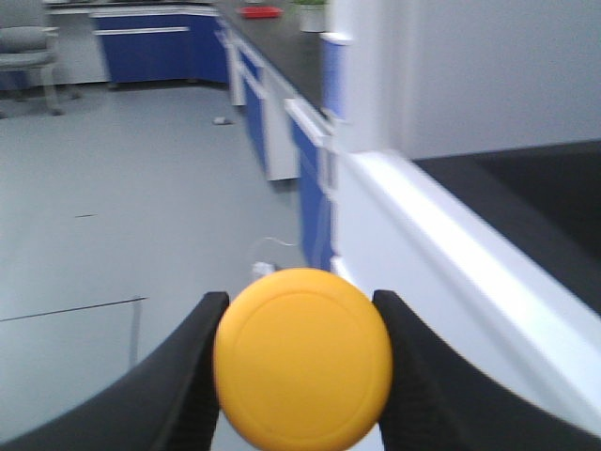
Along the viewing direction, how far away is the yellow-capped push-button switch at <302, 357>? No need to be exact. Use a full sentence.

The z-distance from the camera to the yellow-capped push-button switch at <302, 357> is 10 centimeters.

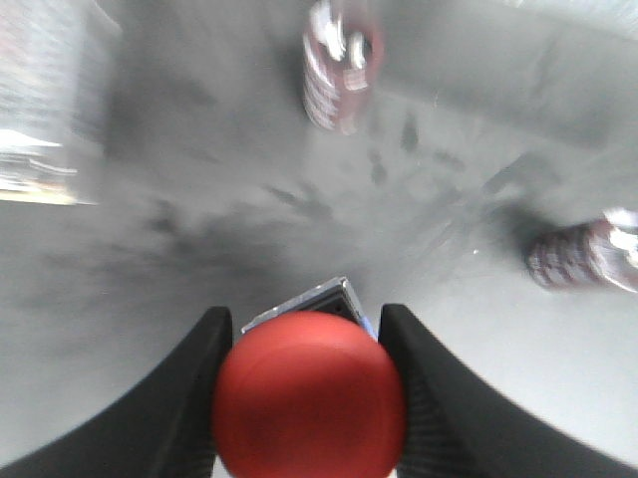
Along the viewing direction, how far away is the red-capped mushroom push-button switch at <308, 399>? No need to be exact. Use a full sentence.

The z-distance from the camera to the red-capped mushroom push-button switch at <308, 399> is 9 centimeters.

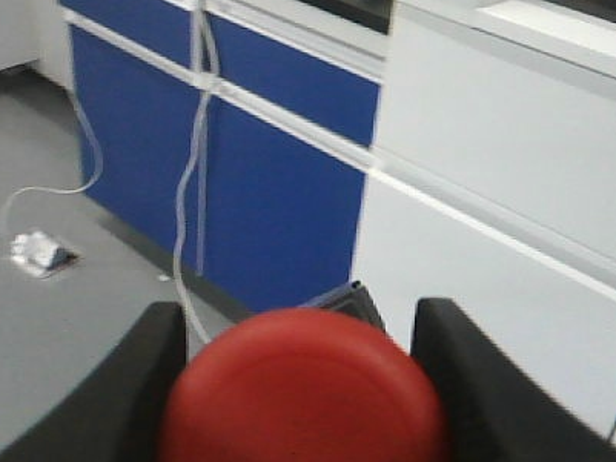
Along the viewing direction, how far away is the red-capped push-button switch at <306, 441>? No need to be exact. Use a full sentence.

The z-distance from the camera to the red-capped push-button switch at <306, 441> is 10 centimeters.

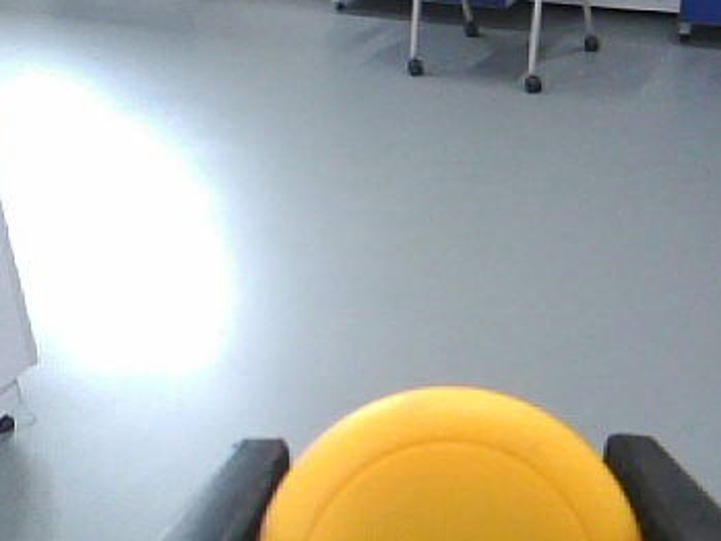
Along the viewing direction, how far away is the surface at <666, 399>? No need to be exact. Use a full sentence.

The z-distance from the camera to the surface at <666, 399> is 183 centimeters.

